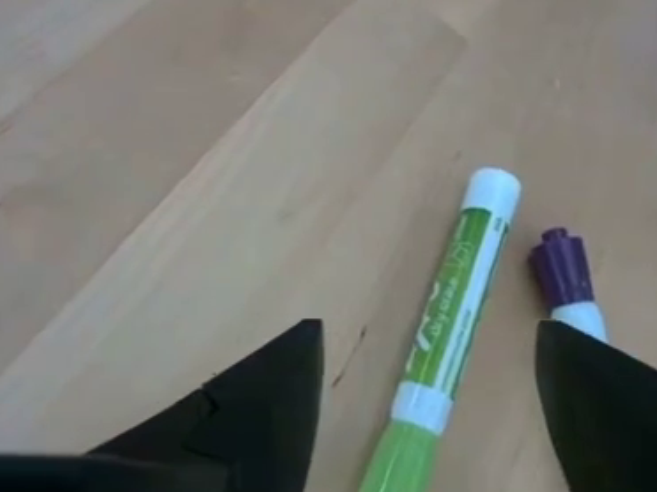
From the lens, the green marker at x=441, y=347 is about 17.1 cm away.
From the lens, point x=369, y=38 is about 22.1 cm away.
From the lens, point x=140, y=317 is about 16.1 cm away.
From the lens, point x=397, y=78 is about 21.9 cm away.
